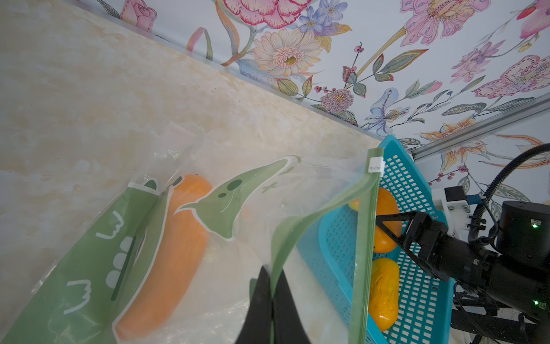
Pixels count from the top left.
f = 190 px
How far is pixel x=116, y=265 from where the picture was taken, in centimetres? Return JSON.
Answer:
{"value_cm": 20.7}
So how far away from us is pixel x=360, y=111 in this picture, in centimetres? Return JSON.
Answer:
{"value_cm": 55.8}
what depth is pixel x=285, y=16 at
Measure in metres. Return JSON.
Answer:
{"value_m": 0.334}
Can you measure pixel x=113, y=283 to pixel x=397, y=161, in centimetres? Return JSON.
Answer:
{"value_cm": 53.4}
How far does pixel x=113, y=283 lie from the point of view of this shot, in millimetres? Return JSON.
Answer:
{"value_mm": 201}
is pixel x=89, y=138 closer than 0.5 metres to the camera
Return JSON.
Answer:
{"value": true}
